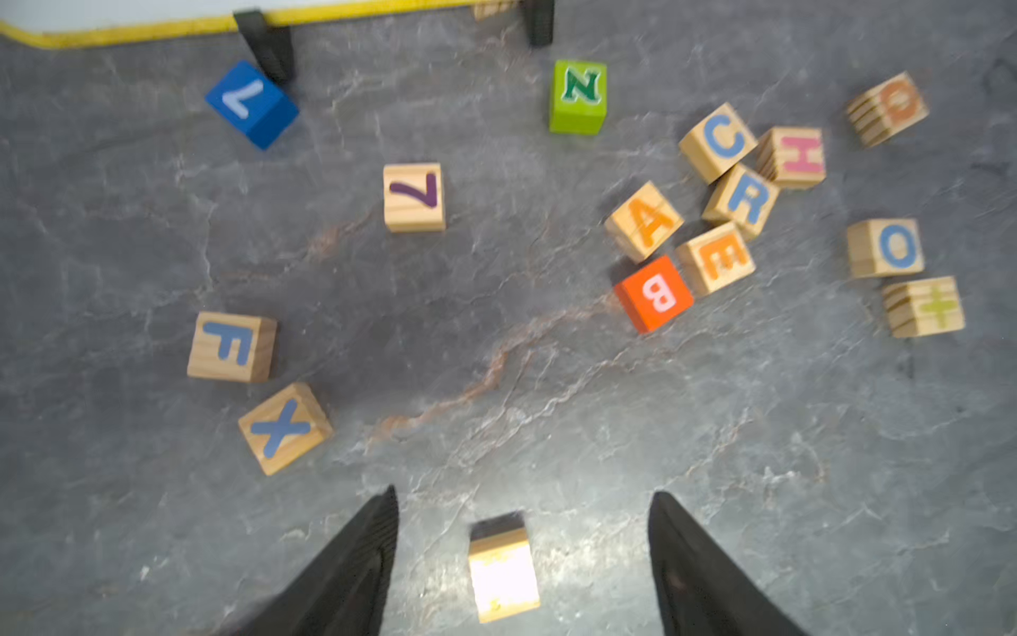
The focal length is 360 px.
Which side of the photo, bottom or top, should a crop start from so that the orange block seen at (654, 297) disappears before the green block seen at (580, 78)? bottom
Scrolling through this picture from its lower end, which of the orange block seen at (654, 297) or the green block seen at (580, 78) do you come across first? the orange block
